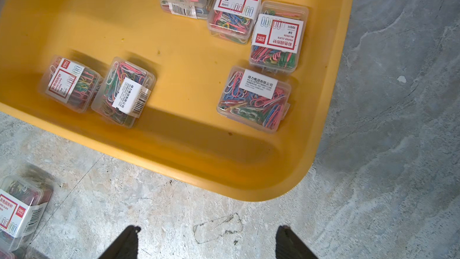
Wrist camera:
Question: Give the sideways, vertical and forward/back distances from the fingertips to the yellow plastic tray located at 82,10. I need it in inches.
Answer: Left by 6.9 inches, up by 3.9 inches and forward by 10.1 inches.

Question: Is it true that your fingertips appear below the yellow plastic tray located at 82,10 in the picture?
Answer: Yes.

